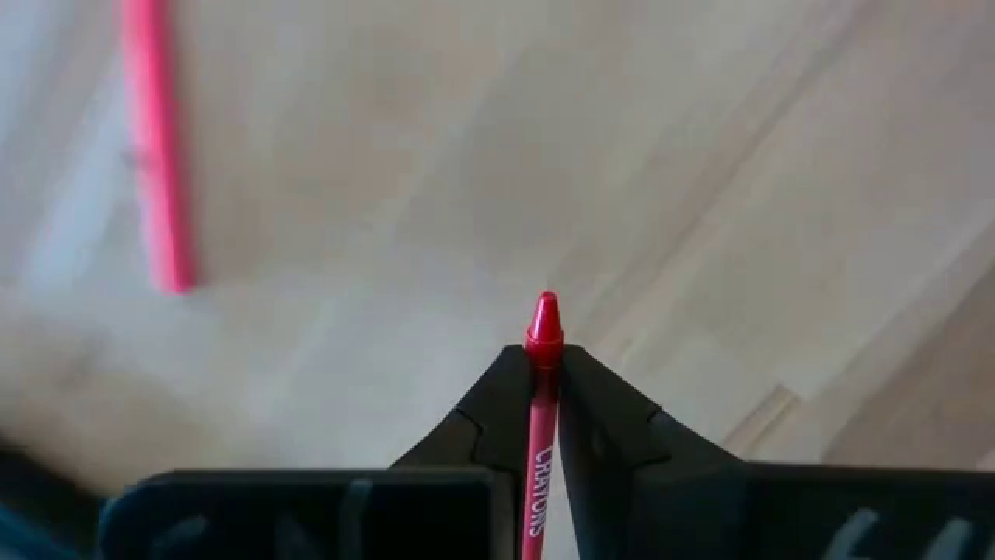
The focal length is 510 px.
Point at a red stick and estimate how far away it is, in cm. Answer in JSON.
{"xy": [156, 148], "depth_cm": 14.8}
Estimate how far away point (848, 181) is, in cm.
14.0
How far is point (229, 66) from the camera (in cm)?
14.1
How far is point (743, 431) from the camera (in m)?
0.162
